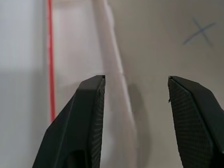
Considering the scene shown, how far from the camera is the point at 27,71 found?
14.2cm

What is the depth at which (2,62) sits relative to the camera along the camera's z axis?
0.15 m

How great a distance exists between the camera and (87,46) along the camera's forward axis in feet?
0.49

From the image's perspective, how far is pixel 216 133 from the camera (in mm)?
63

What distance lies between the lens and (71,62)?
0.470 feet

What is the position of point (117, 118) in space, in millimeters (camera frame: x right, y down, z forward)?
(3, 19, 125)

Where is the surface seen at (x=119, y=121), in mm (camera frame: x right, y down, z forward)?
(4, 20, 123)

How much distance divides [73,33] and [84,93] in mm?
87

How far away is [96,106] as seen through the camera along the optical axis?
0.07 m

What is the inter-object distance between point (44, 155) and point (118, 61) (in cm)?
8.4

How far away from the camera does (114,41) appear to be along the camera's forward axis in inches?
5.68

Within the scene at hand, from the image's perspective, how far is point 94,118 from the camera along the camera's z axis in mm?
71

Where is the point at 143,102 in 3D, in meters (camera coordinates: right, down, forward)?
(0.018, 0.010, 0.127)

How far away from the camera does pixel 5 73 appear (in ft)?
0.47
